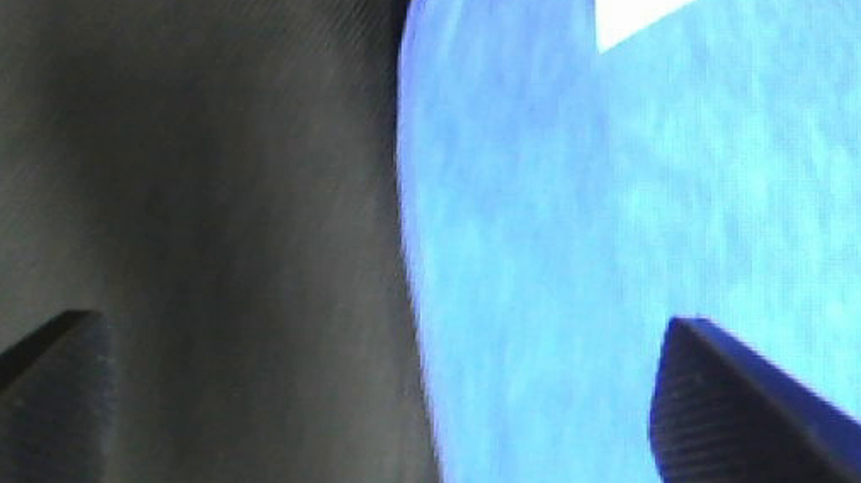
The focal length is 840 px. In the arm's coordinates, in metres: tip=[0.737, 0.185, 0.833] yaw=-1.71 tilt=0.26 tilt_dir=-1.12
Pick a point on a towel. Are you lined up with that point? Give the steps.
Towel: pixel (664, 210)
Spot straight below the gripper: (299, 194)
Offset right in the image ~ 0.102 m
Offset up in the image ~ -0.009 m
Image right, in the arm's axes = (cos(yaw), sin(yaw)) = (cos(-1.71), sin(-1.71)) = (-0.139, -0.990)
Image up, in the arm's axes = (-sin(yaw), cos(yaw)) = (0.990, -0.139)
Move = offset right * image right + offset up * image up = 0.102 * (-0.139, -0.990) + (-0.009) * (0.990, -0.139) = (-0.023, -0.100) m
Goal = tip + move = (0.737, 0.185) + (-0.023, -0.100) = (0.714, 0.085) m
Distance to move = sqrt((-0.023)**2 + (-0.100)**2) = 0.103 m
Lined up (within 0.02 m)? 0.103 >= 0.02, so no
